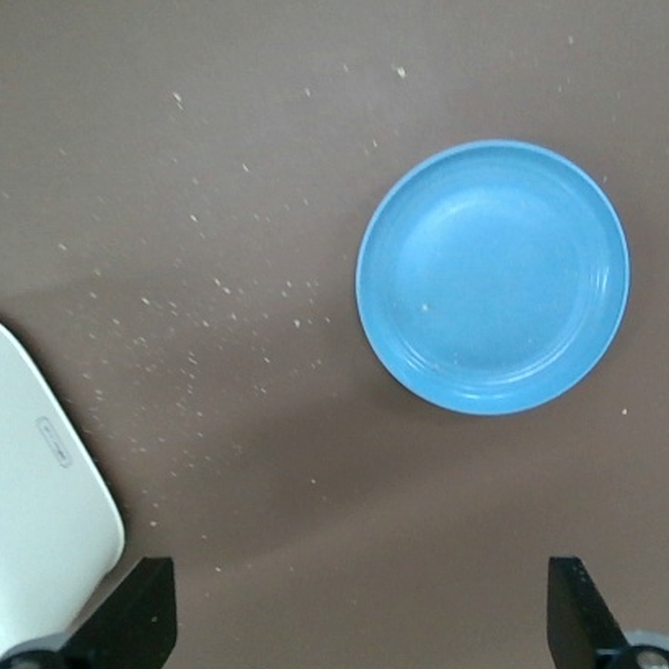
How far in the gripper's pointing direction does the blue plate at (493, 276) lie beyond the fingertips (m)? 0.313
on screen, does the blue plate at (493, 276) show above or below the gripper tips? above
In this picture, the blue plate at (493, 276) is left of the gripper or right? right
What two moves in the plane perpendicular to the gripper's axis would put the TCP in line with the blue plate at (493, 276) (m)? 0.076 to the right, 0.076 up
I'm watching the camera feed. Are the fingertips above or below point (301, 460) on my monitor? below
